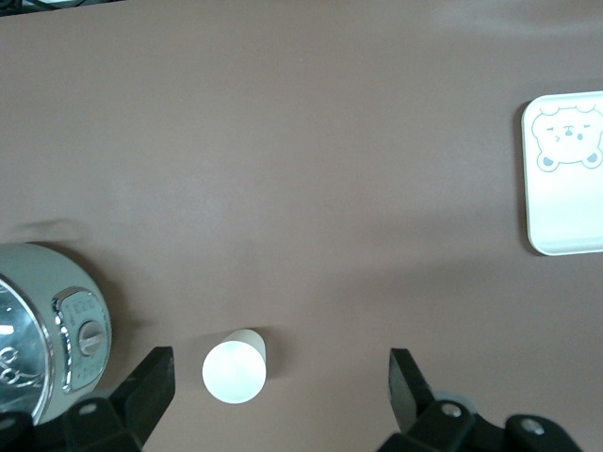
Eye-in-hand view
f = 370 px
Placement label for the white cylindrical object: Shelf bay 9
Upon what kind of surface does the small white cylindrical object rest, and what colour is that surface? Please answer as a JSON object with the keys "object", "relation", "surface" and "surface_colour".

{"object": "small white cylindrical object", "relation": "on", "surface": "flat tabletop", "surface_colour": "greyish brown"}

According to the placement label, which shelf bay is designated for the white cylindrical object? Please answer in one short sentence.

The designated location is shelf bay 9.

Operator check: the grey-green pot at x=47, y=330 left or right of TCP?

left

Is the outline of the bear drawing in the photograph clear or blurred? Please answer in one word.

Clear

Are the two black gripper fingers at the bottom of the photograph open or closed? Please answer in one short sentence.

The two black gripper fingers are open.

